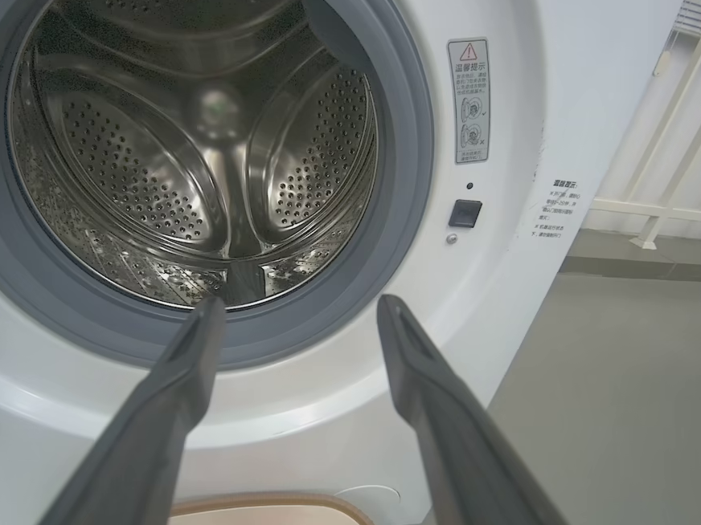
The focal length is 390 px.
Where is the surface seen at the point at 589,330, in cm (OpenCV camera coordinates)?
(69.0, 19.8, 120.5)

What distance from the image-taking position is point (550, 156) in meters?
0.274

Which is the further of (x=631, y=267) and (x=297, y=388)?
(x=631, y=267)

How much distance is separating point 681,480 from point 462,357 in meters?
0.758

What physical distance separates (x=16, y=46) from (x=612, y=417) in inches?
44.26

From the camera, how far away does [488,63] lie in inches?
9.92

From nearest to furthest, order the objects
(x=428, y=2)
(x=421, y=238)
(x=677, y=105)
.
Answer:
1. (x=428, y=2)
2. (x=421, y=238)
3. (x=677, y=105)

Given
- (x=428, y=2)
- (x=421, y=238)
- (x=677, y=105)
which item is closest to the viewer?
(x=428, y=2)

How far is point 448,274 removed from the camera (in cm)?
33.2

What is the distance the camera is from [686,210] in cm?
140.8

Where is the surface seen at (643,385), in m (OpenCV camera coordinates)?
(0.724, 0.307, 1.031)

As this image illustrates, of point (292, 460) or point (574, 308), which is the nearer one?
point (292, 460)

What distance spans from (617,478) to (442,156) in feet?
2.565

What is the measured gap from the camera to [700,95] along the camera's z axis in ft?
4.001

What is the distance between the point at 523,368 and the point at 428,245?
0.742 metres

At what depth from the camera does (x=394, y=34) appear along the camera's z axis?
0.766 ft

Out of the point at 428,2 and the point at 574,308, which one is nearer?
the point at 428,2

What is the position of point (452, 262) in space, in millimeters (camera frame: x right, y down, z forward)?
(81, 0, 327)

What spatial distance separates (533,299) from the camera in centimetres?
33.1

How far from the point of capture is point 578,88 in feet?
0.821

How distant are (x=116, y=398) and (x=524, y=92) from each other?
400 millimetres

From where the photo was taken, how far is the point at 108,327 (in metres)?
0.296

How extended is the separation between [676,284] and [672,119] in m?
0.576
